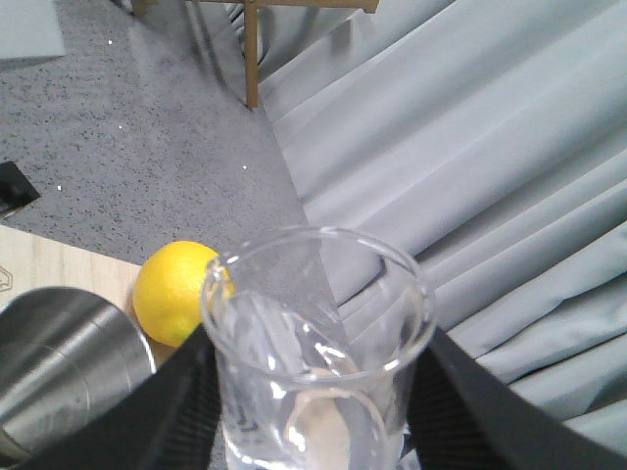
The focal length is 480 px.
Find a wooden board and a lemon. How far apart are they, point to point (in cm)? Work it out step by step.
Wooden board: at (35, 261), depth ~ 29.5 cm
Lemon: at (168, 284), depth ~ 30.2 cm
Difference across the image ~ 8.0 cm
Depth difference = 30.2 - 29.5 = 0.7 cm
Straight-line distance = sqrt(difference across the image**2 + depth difference**2) = sqrt(8.0**2 + 0.7**2) = 8.0 cm
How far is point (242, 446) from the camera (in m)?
0.11
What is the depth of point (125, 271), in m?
0.35
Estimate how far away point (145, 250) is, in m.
0.41
